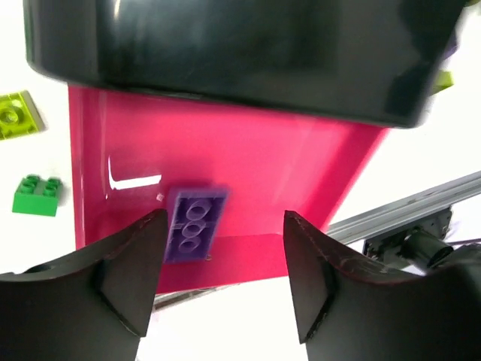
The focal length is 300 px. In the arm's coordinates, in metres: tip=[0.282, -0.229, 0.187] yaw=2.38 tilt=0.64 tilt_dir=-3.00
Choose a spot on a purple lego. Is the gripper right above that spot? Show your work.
Purple lego: at (196, 208)
Going straight down, the gripper lands at: (201, 190)
Gap right in the image ≈ -0.002 m
Gap up in the image ≈ -0.015 m
Image right, in the arm's axes = (cos(yaw), sin(yaw)) = (cos(2.38), sin(2.38)) = (-0.724, 0.690)
Image up, in the arm's axes = (-sin(yaw), cos(yaw)) = (-0.690, -0.724)
Move = gap right * image right + gap up * image up = -0.002 * (-0.724, 0.690) + (-0.015) * (-0.690, -0.724) = (0.012, 0.009) m
New position = tip + move = (0.282, -0.229) + (0.012, 0.009) = (0.294, -0.220) m
Distance to move = sqrt(0.012^2 + 0.009^2) = 0.015 m
Lined up (within 0.02 m)? 0.015 < 0.02, so yes
